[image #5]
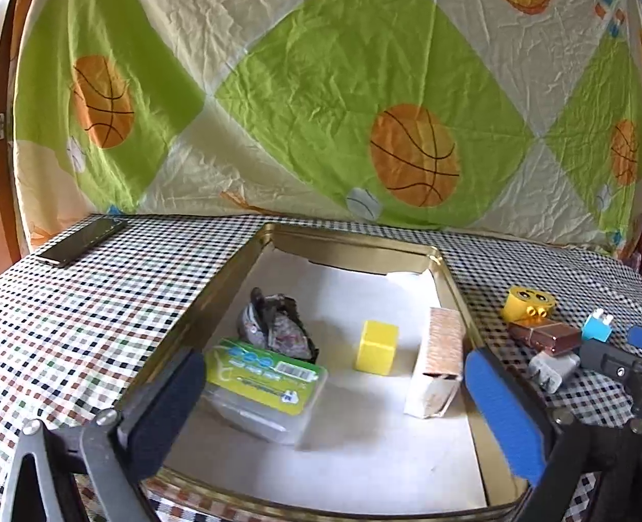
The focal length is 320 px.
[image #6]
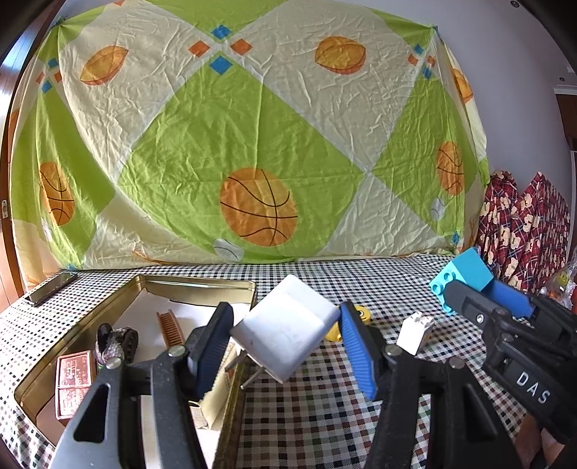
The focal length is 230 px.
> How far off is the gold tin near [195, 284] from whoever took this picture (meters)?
About 0.305 m
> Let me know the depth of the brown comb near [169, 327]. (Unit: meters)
About 0.232 m
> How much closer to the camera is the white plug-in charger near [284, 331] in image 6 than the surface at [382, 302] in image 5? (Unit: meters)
0.207 m
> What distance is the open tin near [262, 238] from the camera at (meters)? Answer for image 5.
About 0.340 m
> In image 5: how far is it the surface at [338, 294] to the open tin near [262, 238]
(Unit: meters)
About 0.104 m
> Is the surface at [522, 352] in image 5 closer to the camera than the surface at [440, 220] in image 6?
Yes
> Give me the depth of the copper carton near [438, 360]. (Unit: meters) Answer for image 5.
About 0.174 m
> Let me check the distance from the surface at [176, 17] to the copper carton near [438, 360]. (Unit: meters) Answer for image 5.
About 0.534 m
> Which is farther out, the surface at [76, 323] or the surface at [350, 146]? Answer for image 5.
The surface at [350, 146]
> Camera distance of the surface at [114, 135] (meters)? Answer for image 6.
About 0.336 m
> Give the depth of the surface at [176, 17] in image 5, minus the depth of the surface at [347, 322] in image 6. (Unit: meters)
0.224 m
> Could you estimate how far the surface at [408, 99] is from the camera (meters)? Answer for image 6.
About 0.456 m
